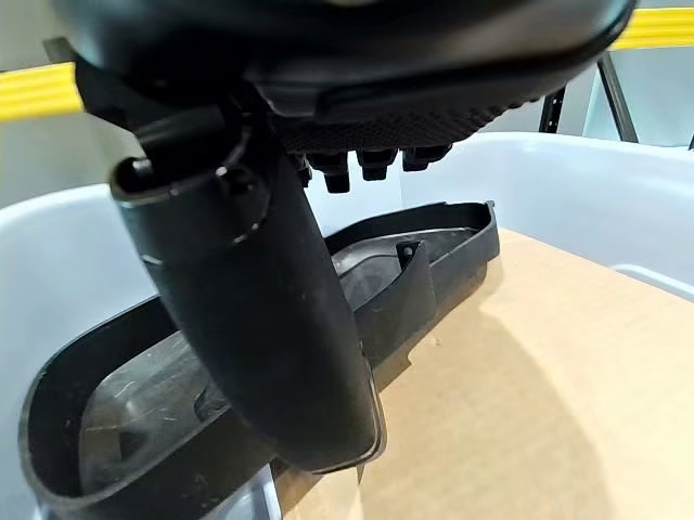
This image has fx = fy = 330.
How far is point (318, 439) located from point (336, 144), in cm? 6.5 centimeters.
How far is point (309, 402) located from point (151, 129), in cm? 5.7 centimeters.
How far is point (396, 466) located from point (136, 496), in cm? 7.4 centimeters.
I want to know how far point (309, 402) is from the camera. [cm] 6.9 centimeters.
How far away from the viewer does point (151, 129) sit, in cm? 4.8 centimeters.
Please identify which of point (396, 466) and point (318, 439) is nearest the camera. Point (318, 439).
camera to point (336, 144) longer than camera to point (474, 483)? No.
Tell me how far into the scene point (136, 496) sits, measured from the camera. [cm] 8.8 centimeters.
